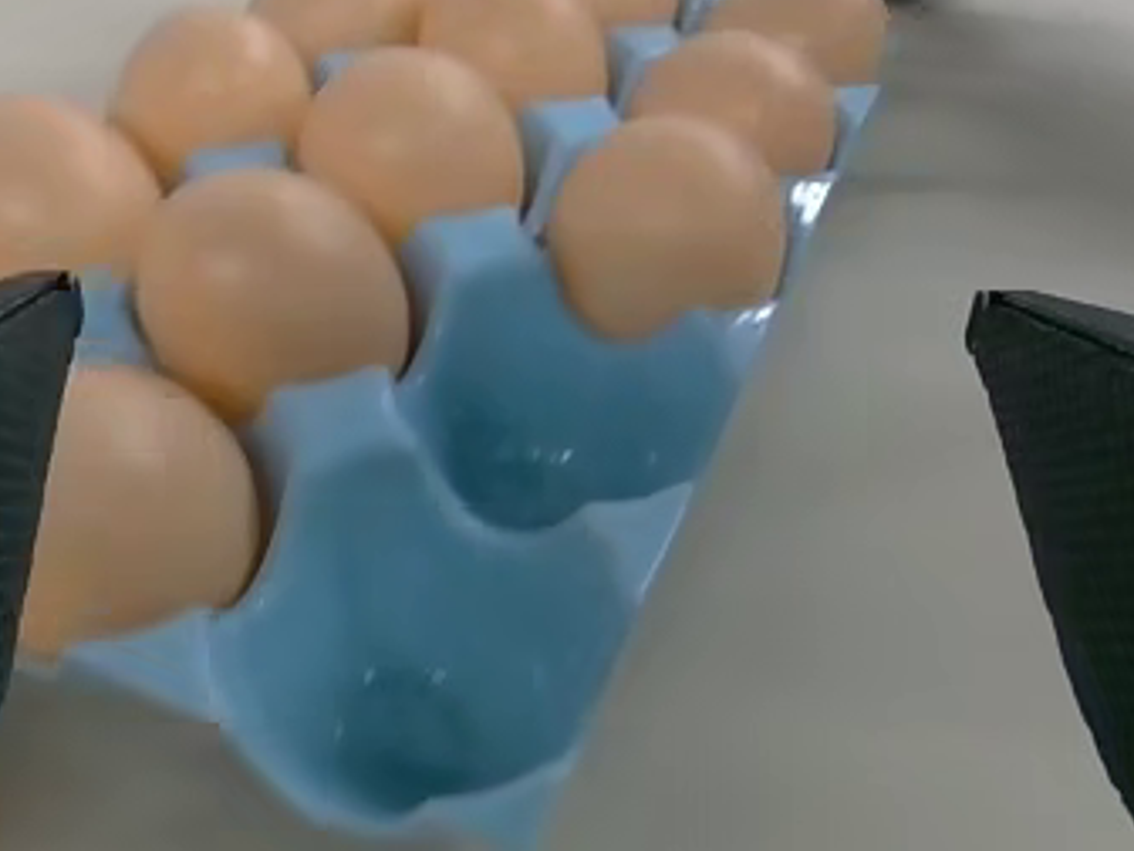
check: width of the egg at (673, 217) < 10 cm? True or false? True.
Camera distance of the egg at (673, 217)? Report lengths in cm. About 22.3 cm.
